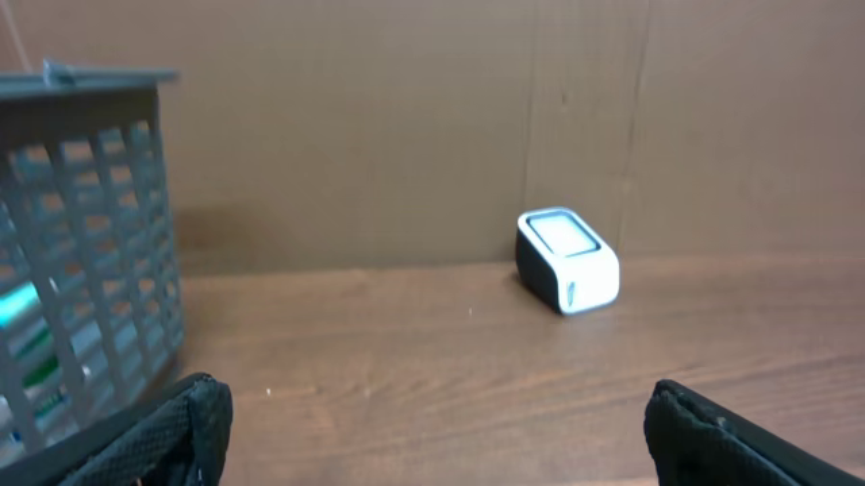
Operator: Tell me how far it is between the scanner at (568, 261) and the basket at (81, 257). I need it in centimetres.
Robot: 44.4 cm
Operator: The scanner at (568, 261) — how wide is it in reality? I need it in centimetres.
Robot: 11.9 cm
